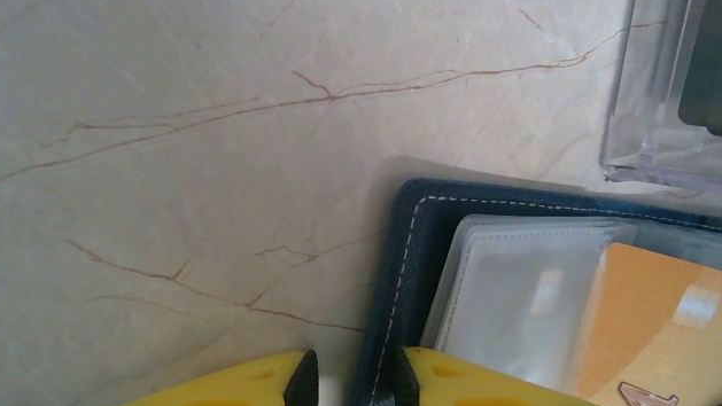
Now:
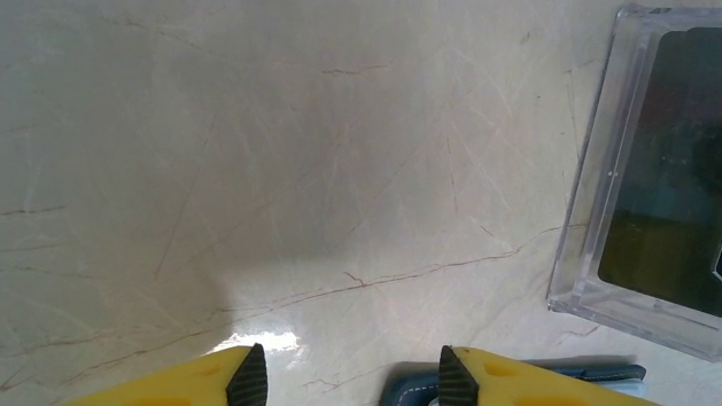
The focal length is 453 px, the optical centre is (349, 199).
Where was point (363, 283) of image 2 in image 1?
[330, 94]
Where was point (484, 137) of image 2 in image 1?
out of view
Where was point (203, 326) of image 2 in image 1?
[57, 151]
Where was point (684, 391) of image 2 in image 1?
out of view
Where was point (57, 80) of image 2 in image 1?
out of view
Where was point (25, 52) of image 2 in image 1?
out of view
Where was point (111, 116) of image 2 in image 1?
out of view
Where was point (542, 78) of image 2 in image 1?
out of view
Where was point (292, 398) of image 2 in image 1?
[242, 273]
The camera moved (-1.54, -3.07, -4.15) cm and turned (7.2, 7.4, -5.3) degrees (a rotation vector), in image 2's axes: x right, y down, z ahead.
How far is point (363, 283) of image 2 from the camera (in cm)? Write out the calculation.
Same point in image 1: (330, 94)
Lens distortion: small
With the camera's turn undone = (330, 94) rotated by (-7.2, -7.4, 5.3) degrees = (279, 148)
Shift in y = 148 - 283 = -135 px
Pixels from centre = 148 - 199 = -51 px
Depth = (focal length * move down - pixels from centre * move ahead) / shift = (453 * (-3.07) - (-51) * (-4.15)) / (-135) = (-1390.71 - 211.65) / (-135) = -1602.36 / (-135) = 11.9 cm
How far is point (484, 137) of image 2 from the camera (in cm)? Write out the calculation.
Same point in image 1: out of view, so can't triangulate
Estimated depth ≈ 12.7 cm
